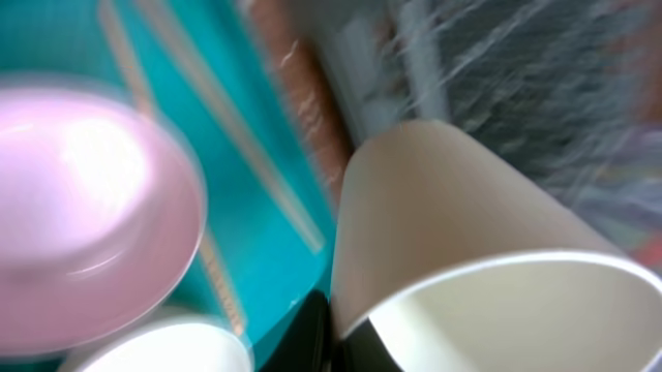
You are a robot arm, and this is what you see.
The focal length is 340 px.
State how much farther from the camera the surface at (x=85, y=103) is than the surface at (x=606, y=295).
3.7 inches.

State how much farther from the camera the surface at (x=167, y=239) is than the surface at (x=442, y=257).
5.0 inches.

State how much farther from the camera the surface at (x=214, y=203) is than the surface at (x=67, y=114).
2.6 inches.

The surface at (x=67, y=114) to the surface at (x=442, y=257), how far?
7.7 inches.

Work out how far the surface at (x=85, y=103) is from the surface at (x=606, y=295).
9.2 inches.

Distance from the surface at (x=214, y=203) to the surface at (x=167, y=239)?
2.0 inches.

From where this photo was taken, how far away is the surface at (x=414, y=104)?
8.3 inches.

